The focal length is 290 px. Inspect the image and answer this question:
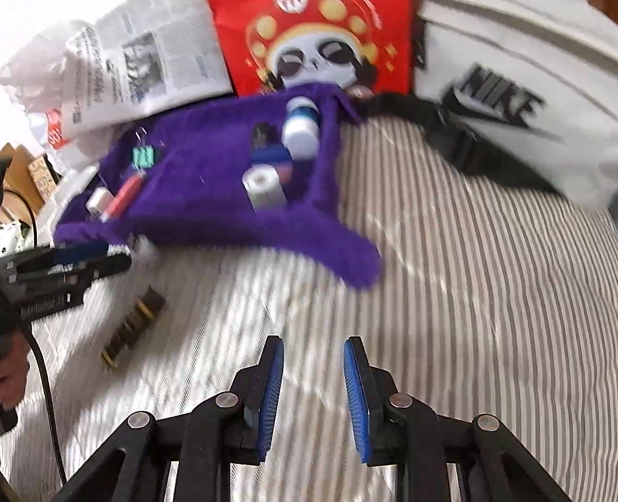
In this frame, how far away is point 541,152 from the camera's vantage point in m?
0.201

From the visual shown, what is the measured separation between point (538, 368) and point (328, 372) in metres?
0.147

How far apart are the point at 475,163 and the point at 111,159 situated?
1.500ft

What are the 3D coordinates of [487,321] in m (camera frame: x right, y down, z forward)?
(0.123, 0.046, 0.168)

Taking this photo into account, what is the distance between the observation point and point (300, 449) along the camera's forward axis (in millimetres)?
143

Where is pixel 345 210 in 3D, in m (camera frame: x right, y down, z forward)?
(0.031, -0.034, 0.243)

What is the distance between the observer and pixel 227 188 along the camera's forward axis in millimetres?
279

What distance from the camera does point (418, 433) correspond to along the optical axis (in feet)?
0.199

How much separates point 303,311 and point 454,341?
0.341ft

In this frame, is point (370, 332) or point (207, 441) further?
point (370, 332)

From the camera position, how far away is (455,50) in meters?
0.219

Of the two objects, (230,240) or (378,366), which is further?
(230,240)

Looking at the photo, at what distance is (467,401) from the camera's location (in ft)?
0.463

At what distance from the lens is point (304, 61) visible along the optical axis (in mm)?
294

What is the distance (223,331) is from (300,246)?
83 mm

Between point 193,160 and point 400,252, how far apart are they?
0.261 metres

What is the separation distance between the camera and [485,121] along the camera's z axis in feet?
0.783

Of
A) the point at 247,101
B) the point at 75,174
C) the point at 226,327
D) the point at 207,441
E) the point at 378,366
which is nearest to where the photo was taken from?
the point at 207,441

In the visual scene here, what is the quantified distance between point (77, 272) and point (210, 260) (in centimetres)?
11.2

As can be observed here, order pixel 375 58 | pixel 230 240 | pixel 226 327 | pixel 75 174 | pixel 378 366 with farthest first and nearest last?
pixel 75 174, pixel 375 58, pixel 230 240, pixel 226 327, pixel 378 366

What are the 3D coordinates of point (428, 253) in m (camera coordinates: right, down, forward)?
(0.090, 0.001, 0.207)

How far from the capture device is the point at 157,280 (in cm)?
23.5

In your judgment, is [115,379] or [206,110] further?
[206,110]
